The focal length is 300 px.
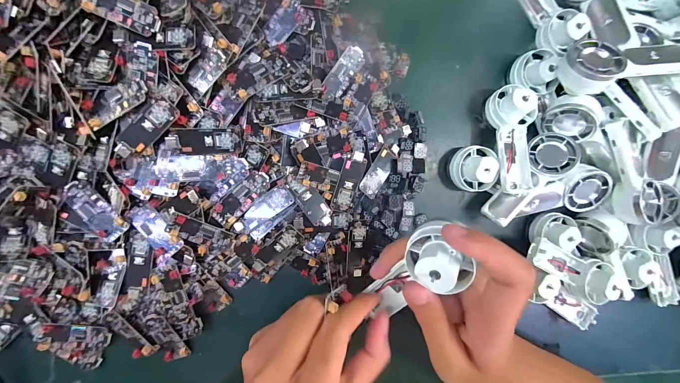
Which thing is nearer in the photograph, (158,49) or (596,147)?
(158,49)

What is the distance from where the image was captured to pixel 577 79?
0.242 m

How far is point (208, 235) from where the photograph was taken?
0.238 metres

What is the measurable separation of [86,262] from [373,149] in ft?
0.783

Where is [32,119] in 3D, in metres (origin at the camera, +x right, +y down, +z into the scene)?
(-0.221, -0.051, 0.219)

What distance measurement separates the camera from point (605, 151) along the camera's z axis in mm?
266

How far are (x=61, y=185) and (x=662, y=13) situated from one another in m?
0.517

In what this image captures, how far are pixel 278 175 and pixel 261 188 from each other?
0.68 inches

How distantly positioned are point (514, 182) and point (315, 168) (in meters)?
0.171

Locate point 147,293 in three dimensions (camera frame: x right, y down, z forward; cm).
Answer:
(-15.0, 7.9, 23.7)

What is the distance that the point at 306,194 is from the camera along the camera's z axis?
0.249 metres

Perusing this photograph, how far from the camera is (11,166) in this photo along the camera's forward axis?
0.223 m

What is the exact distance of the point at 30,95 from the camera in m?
0.221

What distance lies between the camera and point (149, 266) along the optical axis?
9.26 inches

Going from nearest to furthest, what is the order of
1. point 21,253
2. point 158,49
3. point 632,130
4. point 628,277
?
point 158,49
point 21,253
point 632,130
point 628,277

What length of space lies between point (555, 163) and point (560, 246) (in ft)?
0.238

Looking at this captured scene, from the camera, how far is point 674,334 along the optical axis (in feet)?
1.118

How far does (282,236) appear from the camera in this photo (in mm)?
250

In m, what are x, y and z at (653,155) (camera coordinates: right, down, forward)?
(0.281, -0.032, 0.273)

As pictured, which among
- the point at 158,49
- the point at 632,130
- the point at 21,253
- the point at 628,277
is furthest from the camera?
the point at 628,277

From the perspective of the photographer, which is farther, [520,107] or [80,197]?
[520,107]

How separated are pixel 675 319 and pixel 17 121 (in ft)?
2.092

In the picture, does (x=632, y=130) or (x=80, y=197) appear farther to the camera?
(x=632, y=130)
